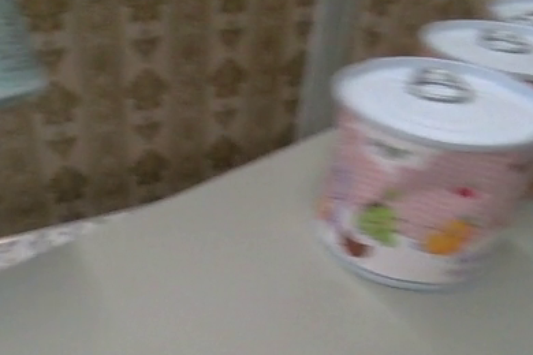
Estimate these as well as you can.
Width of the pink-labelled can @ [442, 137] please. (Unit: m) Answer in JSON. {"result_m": 0.06}
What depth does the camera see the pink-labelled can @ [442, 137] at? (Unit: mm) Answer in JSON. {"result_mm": 169}
